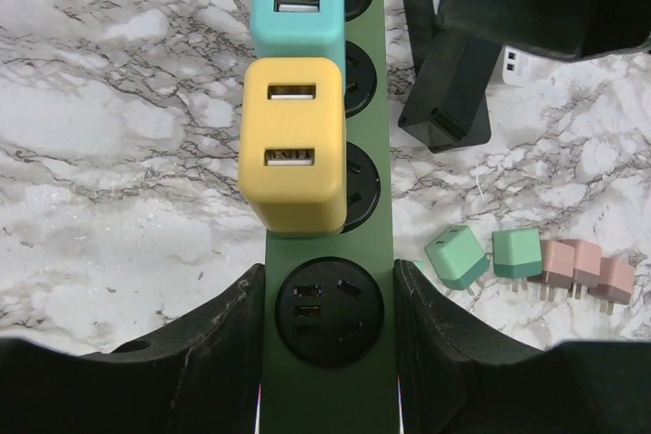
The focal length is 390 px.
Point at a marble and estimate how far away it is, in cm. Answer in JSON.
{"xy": [114, 228], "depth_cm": 25.6}
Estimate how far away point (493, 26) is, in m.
0.18
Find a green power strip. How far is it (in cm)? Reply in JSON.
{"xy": [319, 400], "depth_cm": 12.4}
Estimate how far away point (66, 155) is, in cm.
24.5
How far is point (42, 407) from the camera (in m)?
0.04
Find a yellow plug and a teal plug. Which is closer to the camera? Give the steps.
Yellow plug: pixel (292, 176), depth ≈ 9.4 cm
Teal plug: pixel (455, 252), depth ≈ 33.9 cm
Comparison: 9.4 < 33.9
Answer: yellow plug
